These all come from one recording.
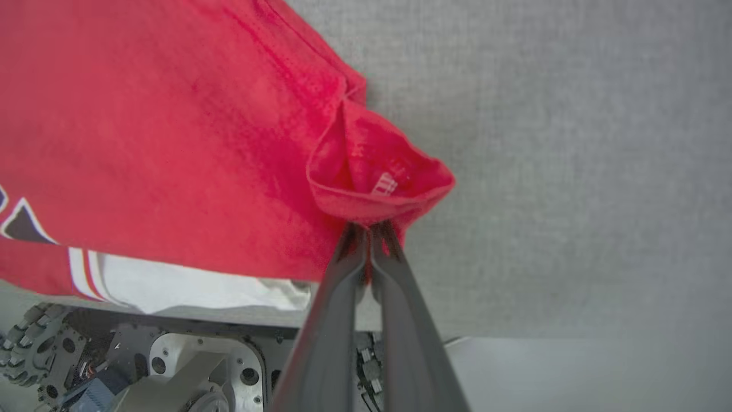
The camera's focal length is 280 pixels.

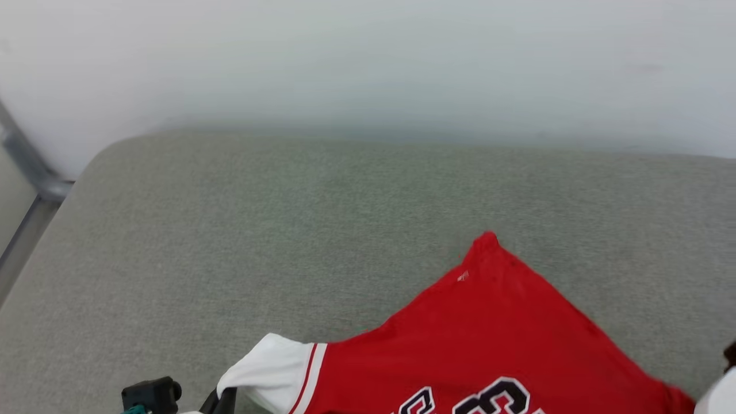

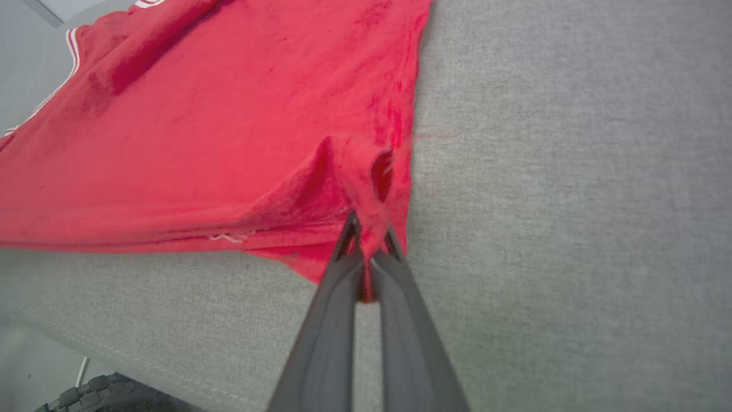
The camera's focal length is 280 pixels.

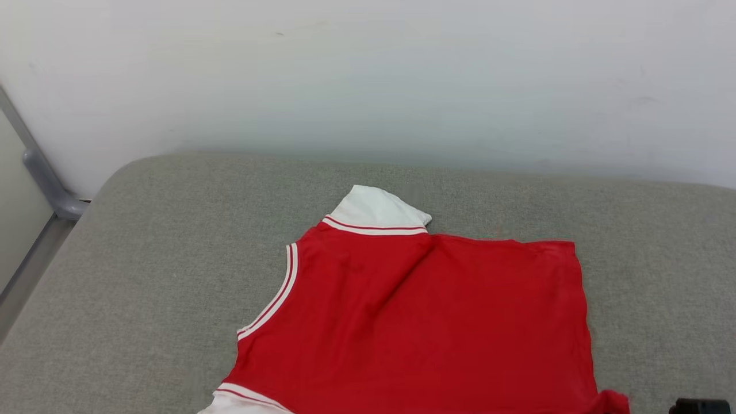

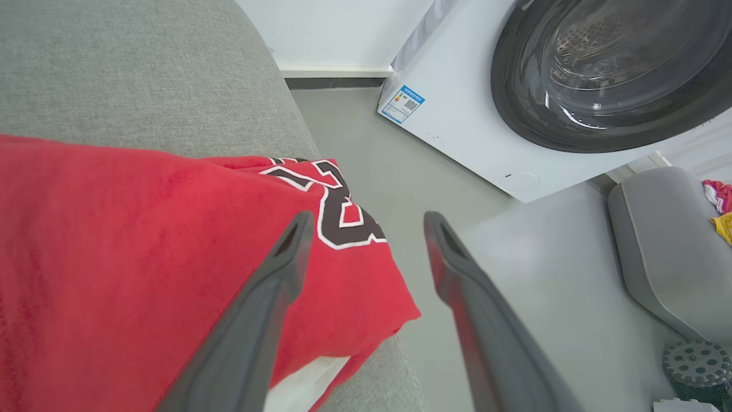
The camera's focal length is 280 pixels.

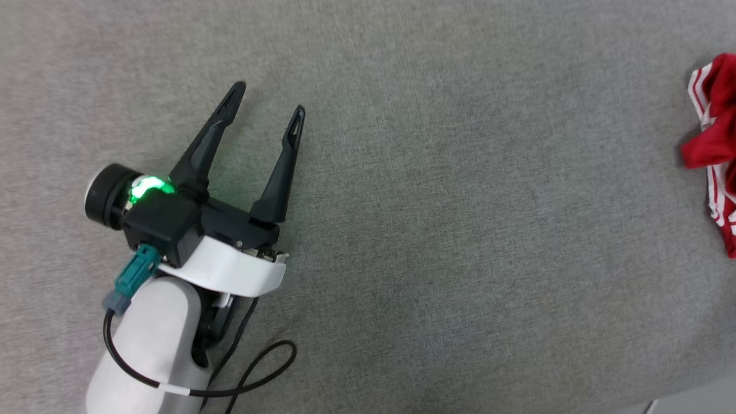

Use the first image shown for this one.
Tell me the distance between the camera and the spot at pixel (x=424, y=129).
13 cm.
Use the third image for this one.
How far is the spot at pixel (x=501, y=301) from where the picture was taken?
12 cm.
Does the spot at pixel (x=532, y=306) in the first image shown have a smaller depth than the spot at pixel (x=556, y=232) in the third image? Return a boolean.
False
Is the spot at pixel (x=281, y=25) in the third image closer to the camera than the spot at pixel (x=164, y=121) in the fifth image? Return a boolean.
False
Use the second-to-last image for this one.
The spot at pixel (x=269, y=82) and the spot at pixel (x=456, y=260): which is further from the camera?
The spot at pixel (x=269, y=82).
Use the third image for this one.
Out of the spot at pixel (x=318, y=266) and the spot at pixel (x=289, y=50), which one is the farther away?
The spot at pixel (x=289, y=50).
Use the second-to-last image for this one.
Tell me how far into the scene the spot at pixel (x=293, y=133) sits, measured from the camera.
22 cm.
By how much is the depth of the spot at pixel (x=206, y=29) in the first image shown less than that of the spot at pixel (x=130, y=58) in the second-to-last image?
5 cm.
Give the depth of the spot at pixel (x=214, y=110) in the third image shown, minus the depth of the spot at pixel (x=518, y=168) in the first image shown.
7 cm.
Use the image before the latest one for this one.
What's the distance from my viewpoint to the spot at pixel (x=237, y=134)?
19 cm.
